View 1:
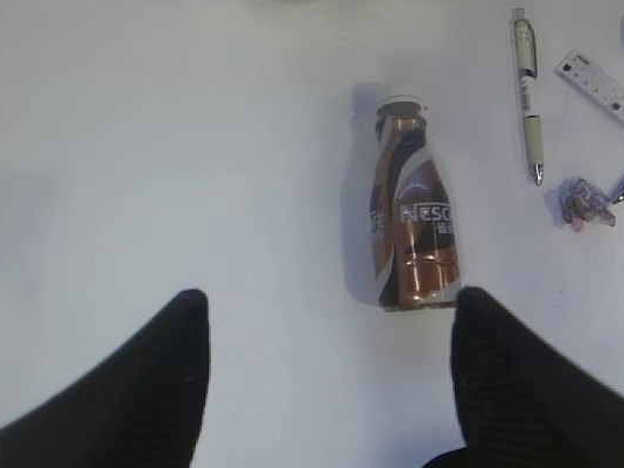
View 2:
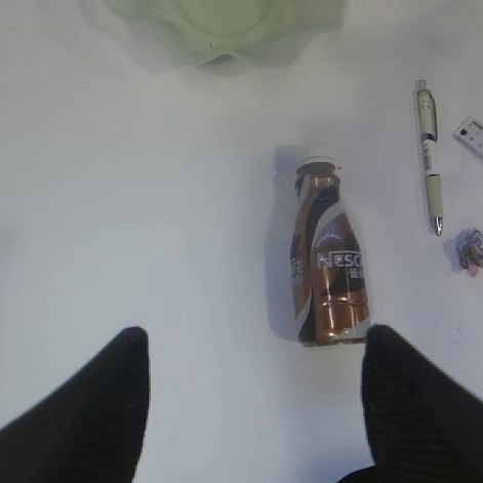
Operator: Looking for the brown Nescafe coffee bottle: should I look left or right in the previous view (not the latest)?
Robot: right
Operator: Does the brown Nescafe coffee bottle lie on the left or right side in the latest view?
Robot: right
